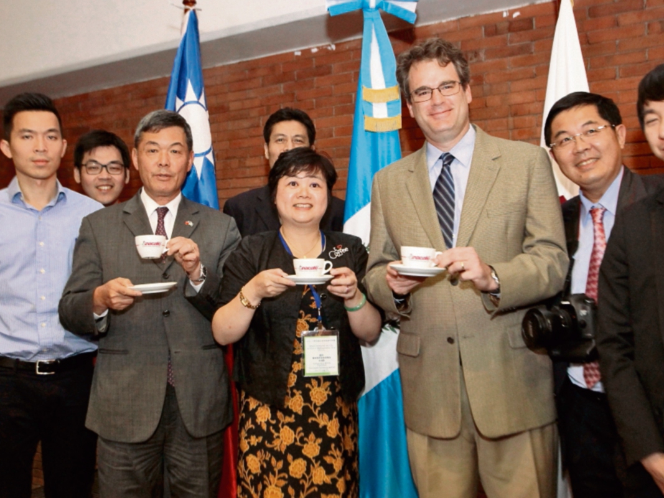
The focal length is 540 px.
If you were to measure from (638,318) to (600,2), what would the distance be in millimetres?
2735

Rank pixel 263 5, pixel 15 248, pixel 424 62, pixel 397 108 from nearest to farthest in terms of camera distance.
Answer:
1. pixel 424 62
2. pixel 15 248
3. pixel 397 108
4. pixel 263 5

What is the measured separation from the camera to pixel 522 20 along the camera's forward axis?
3663 mm

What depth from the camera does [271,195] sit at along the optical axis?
2.30 metres

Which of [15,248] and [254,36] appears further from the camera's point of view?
[254,36]

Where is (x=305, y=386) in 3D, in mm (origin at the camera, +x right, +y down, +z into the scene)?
(-102, 527, 2050)

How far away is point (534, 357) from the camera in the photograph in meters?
1.87

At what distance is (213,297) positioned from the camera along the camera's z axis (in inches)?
87.5

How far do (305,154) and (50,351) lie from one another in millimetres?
1494

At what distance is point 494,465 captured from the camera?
1831 mm

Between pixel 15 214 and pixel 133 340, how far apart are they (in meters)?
0.94

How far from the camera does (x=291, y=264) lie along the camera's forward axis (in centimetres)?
216

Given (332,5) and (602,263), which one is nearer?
(602,263)

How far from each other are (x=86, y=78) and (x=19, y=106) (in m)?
2.87

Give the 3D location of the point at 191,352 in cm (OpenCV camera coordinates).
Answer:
(-59, 43, 226)

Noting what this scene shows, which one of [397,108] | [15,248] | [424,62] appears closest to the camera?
[424,62]

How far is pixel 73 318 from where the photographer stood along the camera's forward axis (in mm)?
2214

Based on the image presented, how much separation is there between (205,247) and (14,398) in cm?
111

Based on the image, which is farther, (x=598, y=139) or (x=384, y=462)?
(x=384, y=462)

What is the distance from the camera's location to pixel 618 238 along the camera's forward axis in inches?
65.7

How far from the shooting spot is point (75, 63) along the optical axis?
4.96 m

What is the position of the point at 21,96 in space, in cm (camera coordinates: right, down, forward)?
(-151, -74, 262)

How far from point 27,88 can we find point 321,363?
4.97 meters
